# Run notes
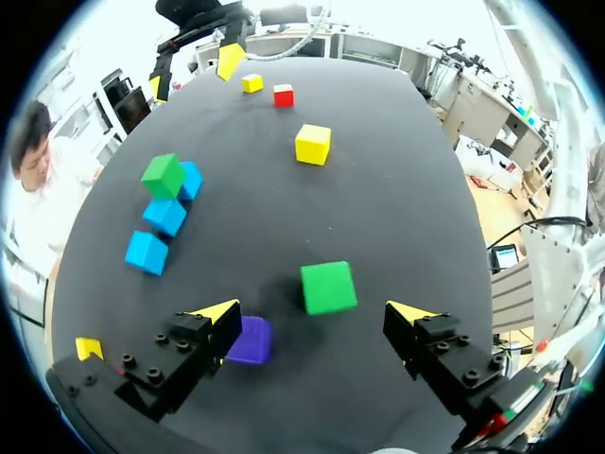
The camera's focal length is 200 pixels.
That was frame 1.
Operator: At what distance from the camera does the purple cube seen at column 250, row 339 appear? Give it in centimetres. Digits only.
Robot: 10.3
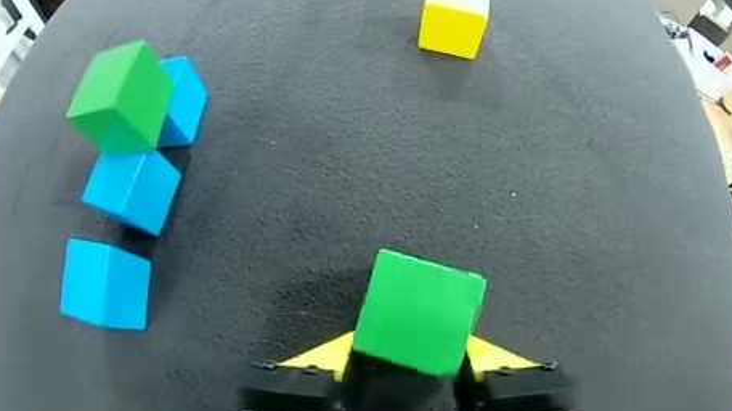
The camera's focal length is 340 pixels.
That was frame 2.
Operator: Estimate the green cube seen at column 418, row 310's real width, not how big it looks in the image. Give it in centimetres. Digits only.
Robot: 3.1
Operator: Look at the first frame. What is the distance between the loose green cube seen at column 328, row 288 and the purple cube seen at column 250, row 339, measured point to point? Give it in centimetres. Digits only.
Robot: 5.7
